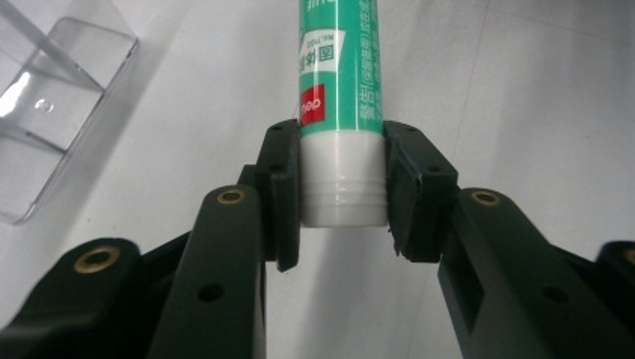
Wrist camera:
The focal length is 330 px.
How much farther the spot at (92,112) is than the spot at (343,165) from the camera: 108 mm.
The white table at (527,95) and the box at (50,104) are 279 mm apart.
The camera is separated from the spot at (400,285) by 158 mm.
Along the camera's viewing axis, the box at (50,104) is 190 mm out.
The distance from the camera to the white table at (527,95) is 191 mm.
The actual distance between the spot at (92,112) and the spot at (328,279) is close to 164 mm.
